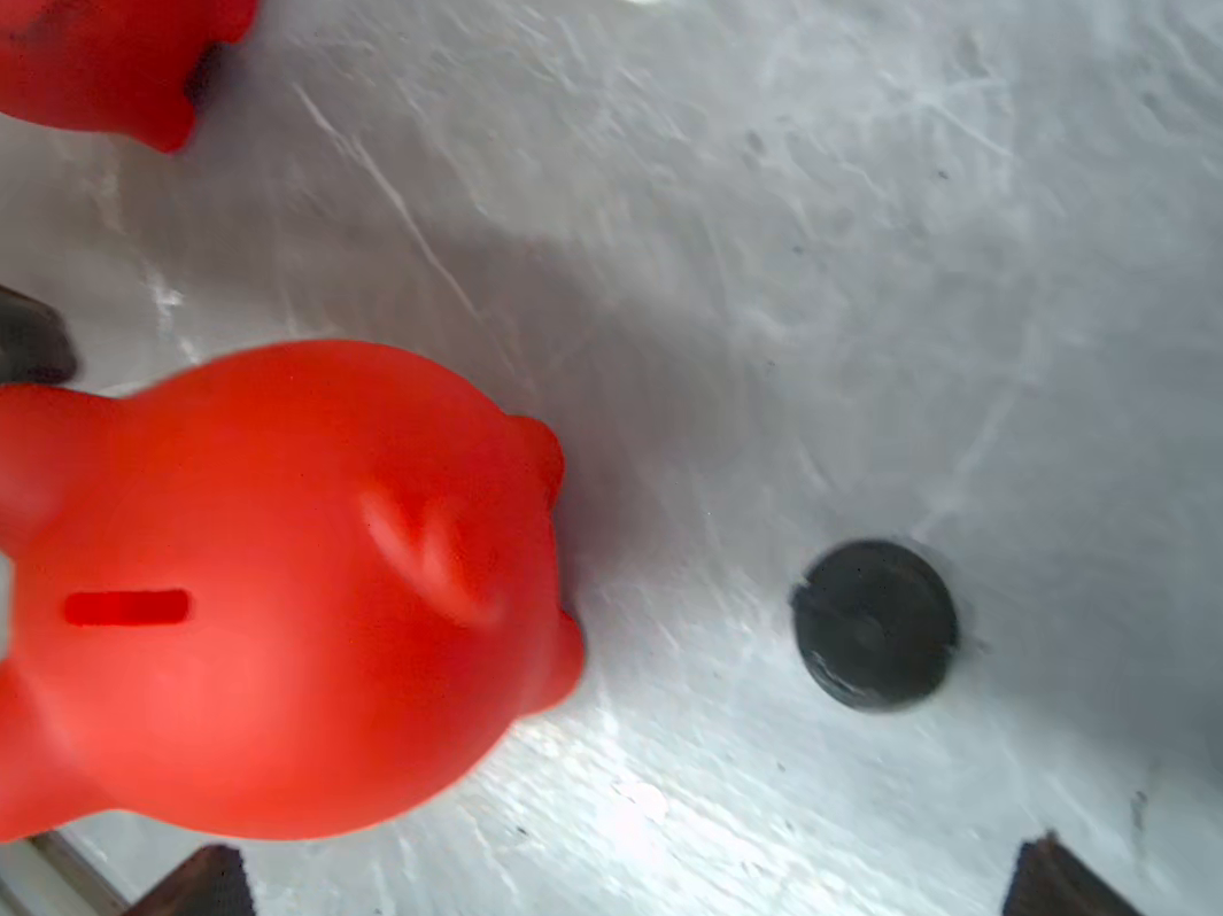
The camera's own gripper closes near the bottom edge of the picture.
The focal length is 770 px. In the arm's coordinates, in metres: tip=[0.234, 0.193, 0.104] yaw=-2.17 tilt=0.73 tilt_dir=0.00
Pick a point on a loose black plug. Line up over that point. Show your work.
Loose black plug: at (874, 623)
Where the gripper would land: (819, 732)
Error right in the picture ≈ 0.014 m
Error up in the picture ≈ 0.024 m
Picture right, in the arm's axes = (cos(yaw), sin(yaw)) = (cos(-2.17), sin(-2.17)) = (-0.564, -0.826)
Picture up, in the arm's axes = (-sin(yaw), cos(yaw)) = (0.826, -0.564)
Move = error right × picture right + error up × picture up = 0.014 × (-0.564, -0.826) + 0.024 × (0.826, -0.564) = (0.012, -0.025) m
New position = tip + move = (0.234, 0.193) + (0.012, -0.025) = (0.246, 0.168) m
Length of the move = √(0.012² + (-0.025)²) = 0.028 m
Lined up before the move (within 0.02 m)? 0.028 ≥ 0.02, so no
